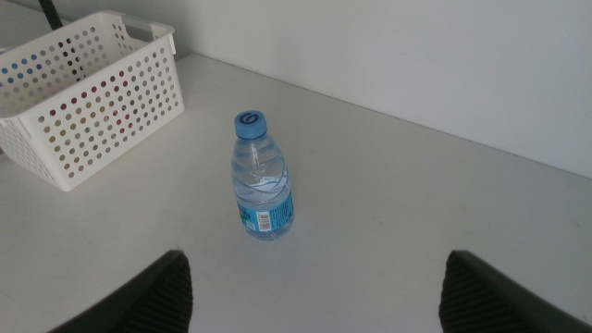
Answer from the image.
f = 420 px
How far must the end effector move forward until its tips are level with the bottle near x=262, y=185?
30.2 centimeters
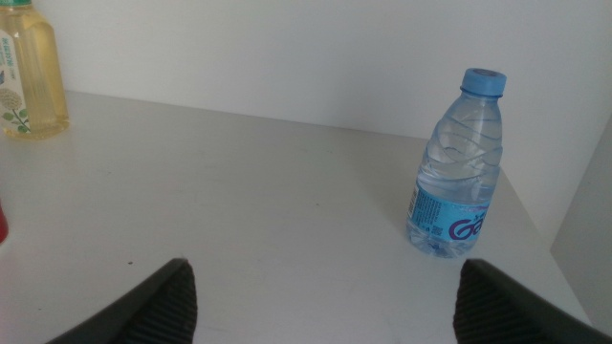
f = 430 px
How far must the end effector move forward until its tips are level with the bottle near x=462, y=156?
22.9 centimeters
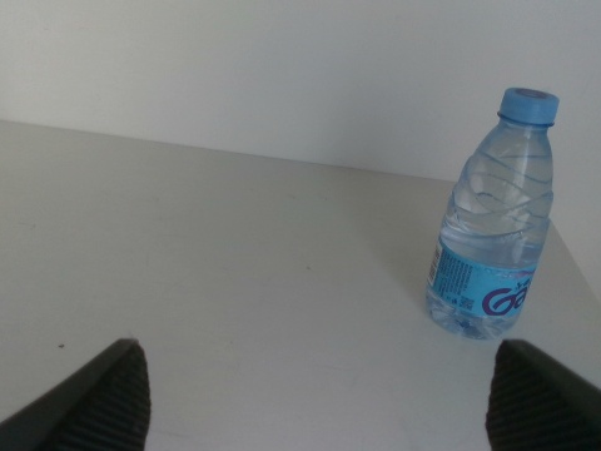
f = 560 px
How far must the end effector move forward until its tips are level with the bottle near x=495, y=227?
22.6 centimeters
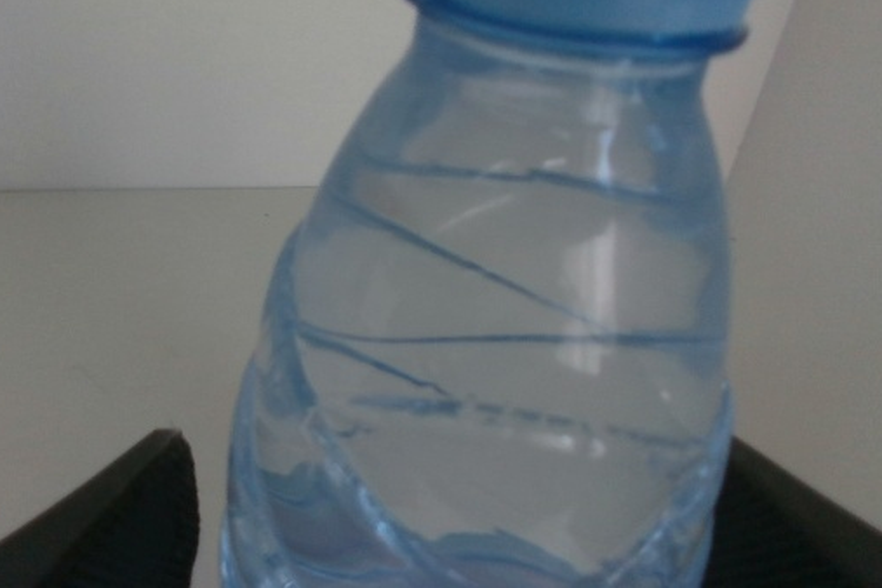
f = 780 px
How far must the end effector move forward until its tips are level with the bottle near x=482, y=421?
12.6 centimeters
